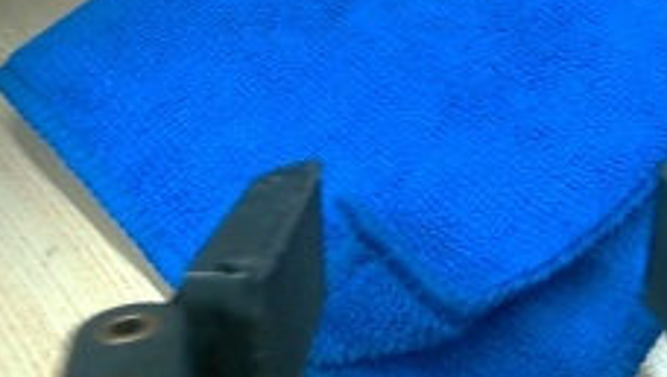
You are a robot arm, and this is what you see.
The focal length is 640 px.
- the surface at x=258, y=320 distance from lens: 68 mm
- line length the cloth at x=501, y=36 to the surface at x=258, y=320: 106 mm
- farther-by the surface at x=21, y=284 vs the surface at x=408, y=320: 49 mm
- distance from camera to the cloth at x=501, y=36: 148 mm
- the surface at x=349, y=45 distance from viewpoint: 158 mm
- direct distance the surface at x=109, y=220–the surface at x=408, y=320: 83 mm
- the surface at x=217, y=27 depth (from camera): 170 mm
